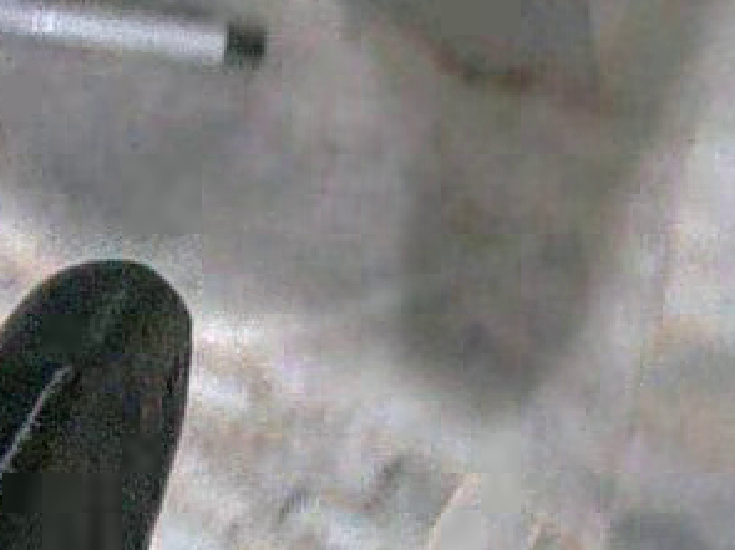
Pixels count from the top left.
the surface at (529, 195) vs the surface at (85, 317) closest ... surface at (85, 317)
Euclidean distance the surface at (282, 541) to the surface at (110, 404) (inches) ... 25.7
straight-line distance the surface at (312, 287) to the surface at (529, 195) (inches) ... 6.8
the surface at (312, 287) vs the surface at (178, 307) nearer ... surface at (178, 307)
